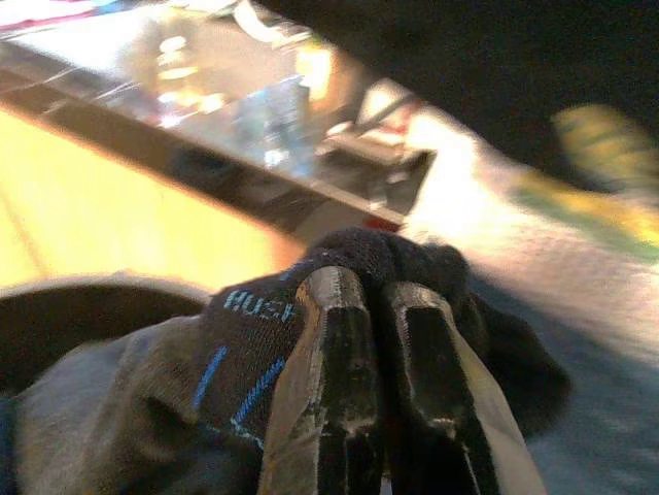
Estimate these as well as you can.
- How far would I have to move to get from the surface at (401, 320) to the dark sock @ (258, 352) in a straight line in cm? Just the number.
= 4.4
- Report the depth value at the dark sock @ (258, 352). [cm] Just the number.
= 10.2
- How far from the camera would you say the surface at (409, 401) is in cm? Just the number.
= 6.2
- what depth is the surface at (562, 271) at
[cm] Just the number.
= 25.1
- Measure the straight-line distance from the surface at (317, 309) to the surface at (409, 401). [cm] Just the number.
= 2.3
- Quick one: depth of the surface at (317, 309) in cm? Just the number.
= 7.7
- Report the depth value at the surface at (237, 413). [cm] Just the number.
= 10.0
